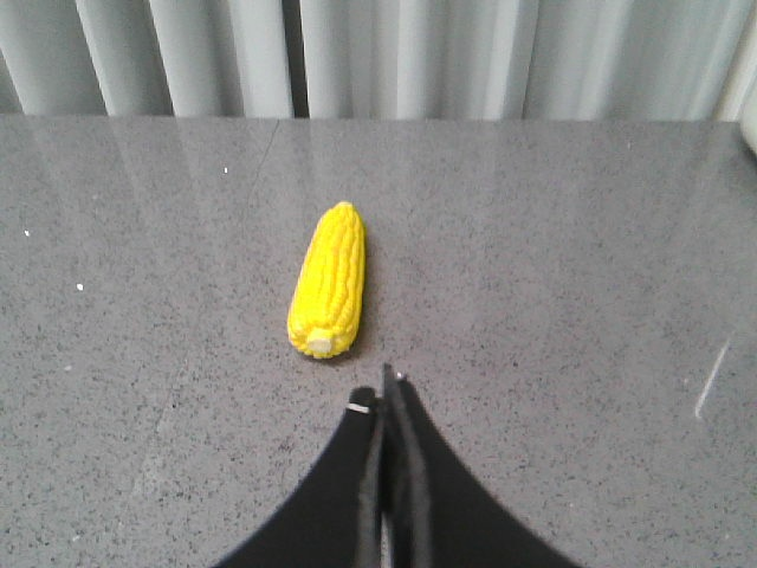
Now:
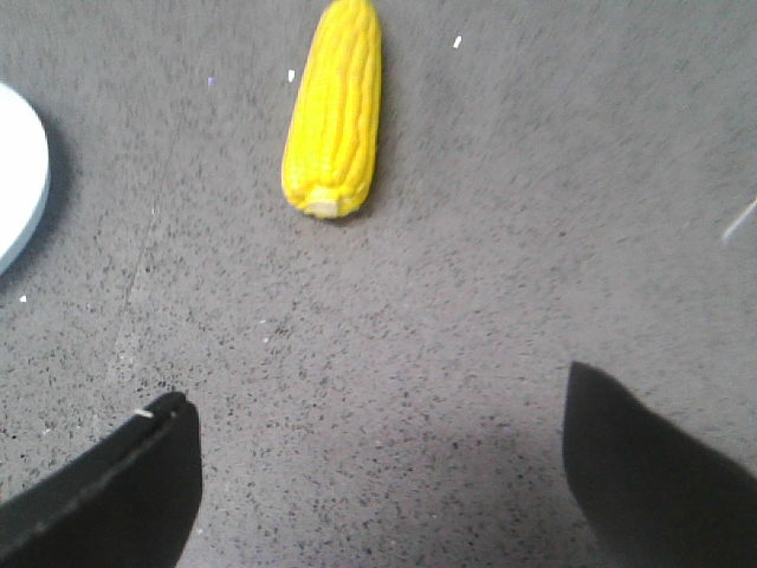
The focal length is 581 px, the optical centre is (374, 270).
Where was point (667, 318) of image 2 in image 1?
[610, 425]
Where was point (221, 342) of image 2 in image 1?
[233, 459]
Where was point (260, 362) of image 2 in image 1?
[265, 473]
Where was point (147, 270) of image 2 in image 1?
[173, 406]
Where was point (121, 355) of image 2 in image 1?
[146, 473]
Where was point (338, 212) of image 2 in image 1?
[332, 349]
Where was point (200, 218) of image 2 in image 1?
[220, 365]
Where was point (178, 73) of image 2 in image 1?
[208, 267]
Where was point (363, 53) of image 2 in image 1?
[351, 240]
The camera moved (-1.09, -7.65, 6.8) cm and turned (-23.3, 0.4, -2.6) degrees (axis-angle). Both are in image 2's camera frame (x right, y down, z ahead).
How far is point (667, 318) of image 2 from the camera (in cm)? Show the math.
Match in image 1: (610, 425)
Lens distortion: small
Without the rotation = (610, 425) rotated by (23.3, -0.4, 2.6) degrees = (597, 195)
Parallax in y = 195 - 318 = -123 px
Pixels from centre = 195 - 270 = -75 px
Depth = (focal length · move down - pixels from centre · move ahead) / parallax = (581 · (-7.65) - (-75) · 6.8) / (-123) = (-4444.65 - (-510)) / (-123) = -3934.65 / (-123) = 32.0 cm
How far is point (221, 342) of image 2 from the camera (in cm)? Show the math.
Match in image 1: (233, 459)
Lens distortion: small
Without the rotation = (233, 459) rotated by (23.3, -0.4, 2.6) degrees = (232, 210)
Parallax in y = 210 - 342 = -132 px
Pixels from centre = 210 - 270 = -60 px
Depth = (focal length · move down - pixels from centre · move ahead) / parallax = (581 · (-7.65) - (-60) · 6.8) / (-132) = (-4444.65 - (-408)) / (-132) = -4036.65 / (-132) = 30.6 cm
